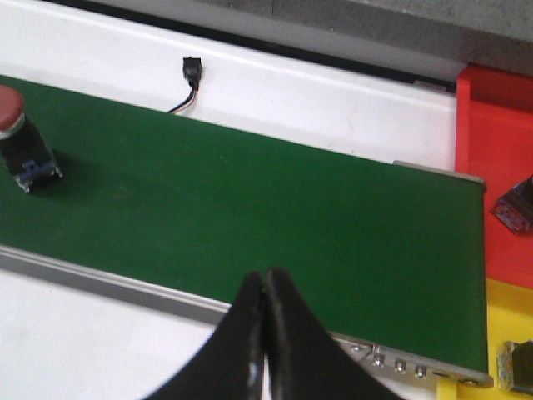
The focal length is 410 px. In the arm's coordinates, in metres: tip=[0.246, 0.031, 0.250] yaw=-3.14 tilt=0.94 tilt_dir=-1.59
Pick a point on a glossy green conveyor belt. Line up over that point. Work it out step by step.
Glossy green conveyor belt: pixel (186, 204)
Where the gripper would land: (266, 390)
Error right in the picture ≈ -0.062 m
Error up in the picture ≈ 0.130 m
Picture right, in the arm's axes = (cos(yaw), sin(yaw)) = (cos(-3.14), sin(-3.14)) = (-1.000, -0.002)
Picture up, in the arm's axes = (-sin(yaw), cos(yaw)) = (0.002, -1.000)
Move = error right × picture right + error up × picture up = -0.062 × (-1.000, -0.002) + 0.130 × (0.002, -1.000) = (0.062, -0.130) m
Target = tip + move = (0.246, 0.031) + (0.062, -0.130) = (0.308, -0.099) m
Distance to move = √(0.062² + (-0.130)²) = 0.144 m
Lined up to begin with (within 0.02 m)? 0.144 ≥ 0.02, so no
